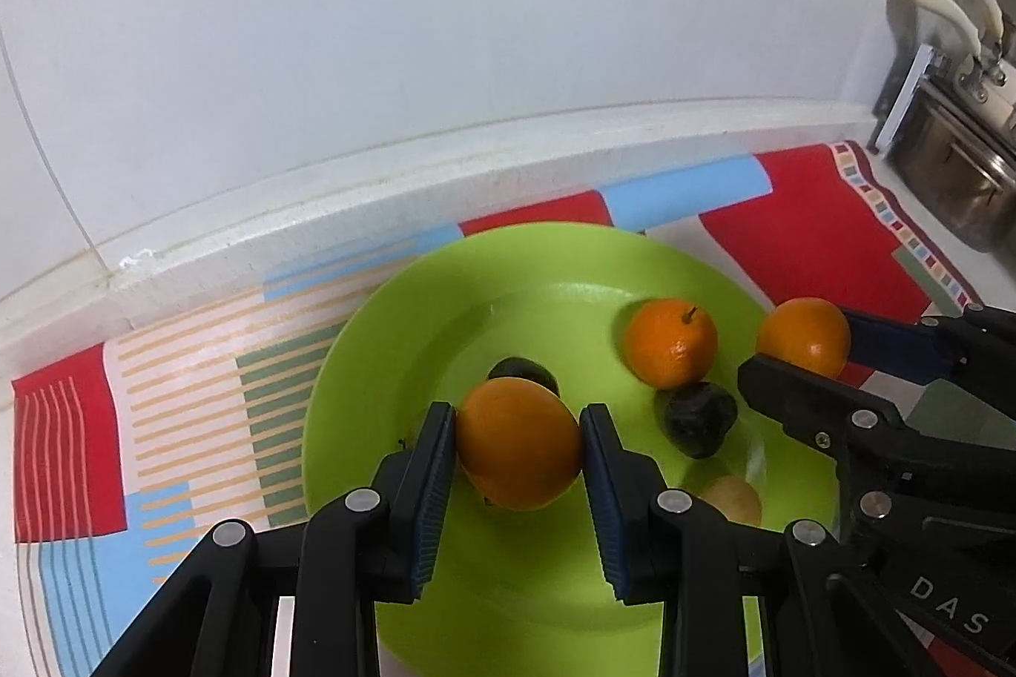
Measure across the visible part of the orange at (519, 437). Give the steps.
Actual span ~ 3.4 cm
Opposite edges: (516, 377), (523, 511)
Apparent span = sqrt((523 - 516)**2 + (511 - 377)**2) = 134 px
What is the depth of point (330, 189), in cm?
20.1
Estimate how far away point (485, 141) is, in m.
0.226
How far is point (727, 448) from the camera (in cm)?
17.4
